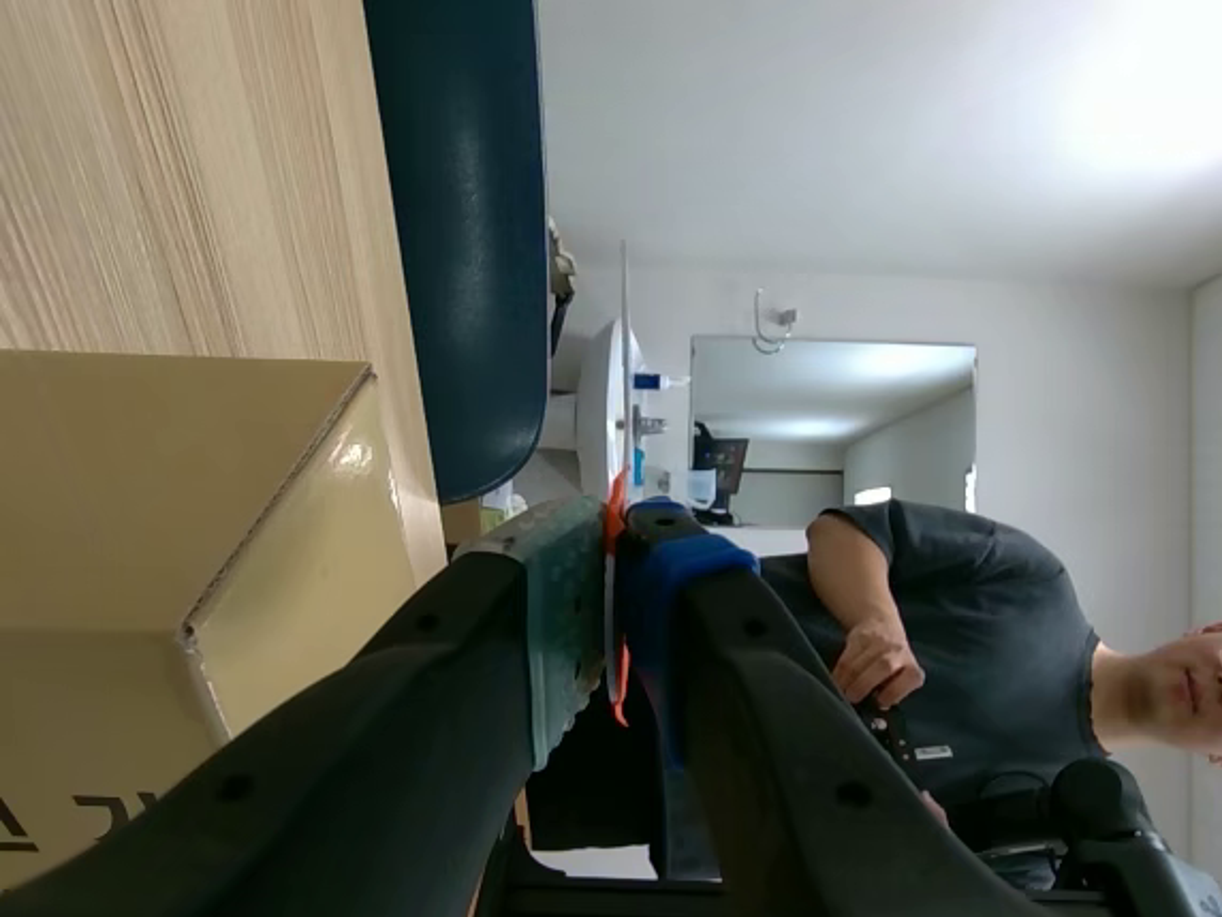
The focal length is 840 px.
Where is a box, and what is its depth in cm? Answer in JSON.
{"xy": [201, 535], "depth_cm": 14.8}
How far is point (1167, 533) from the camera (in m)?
2.60
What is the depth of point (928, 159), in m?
1.93
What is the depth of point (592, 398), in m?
2.32
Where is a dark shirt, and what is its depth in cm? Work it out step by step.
Location: (998, 631)
Endpoints: (949, 510), (1023, 787)
Apparent span = sqrt((1023 - 949)**2 + (787 - 510)**2) = 287 px
Physical span ~ 36.9 cm
Distance = focal length * physical span / apparent span = 840 * 36.9 / 287 = 108.0 cm
